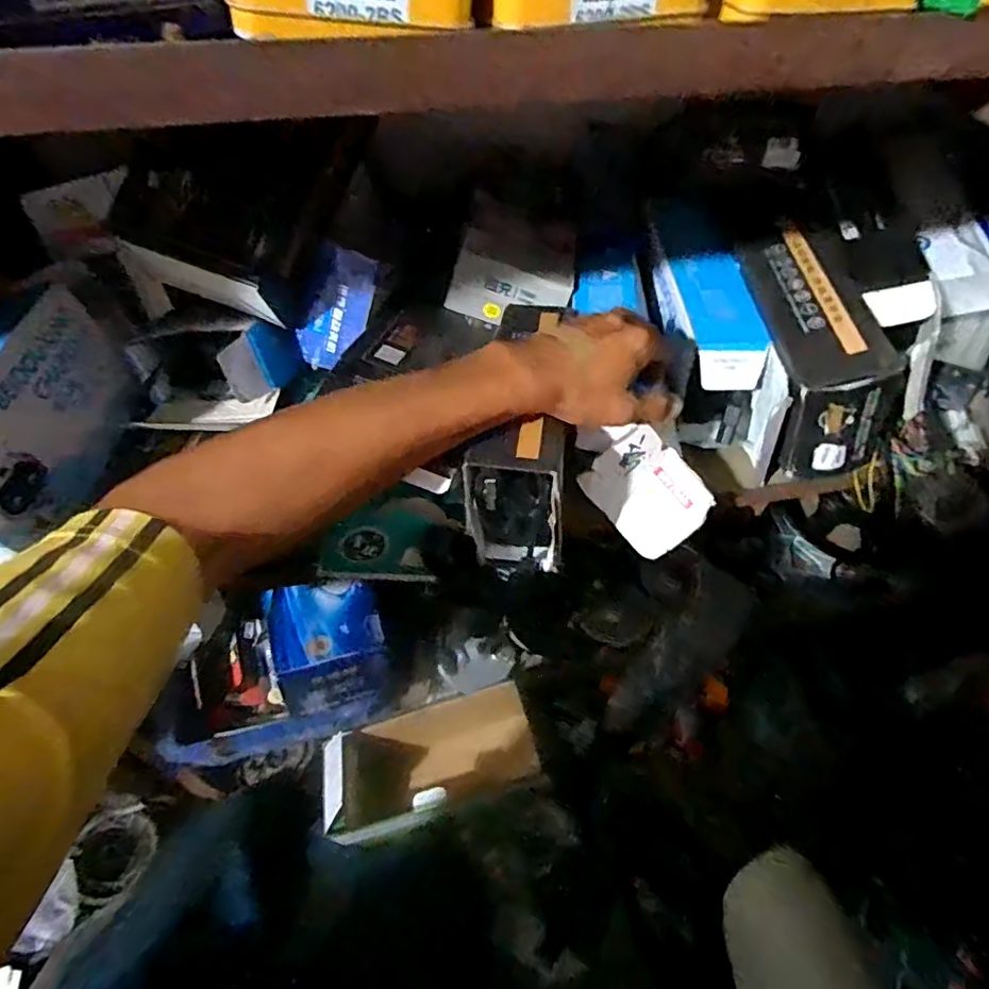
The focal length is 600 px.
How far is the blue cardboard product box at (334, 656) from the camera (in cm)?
69.1
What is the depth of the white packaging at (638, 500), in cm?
52.7
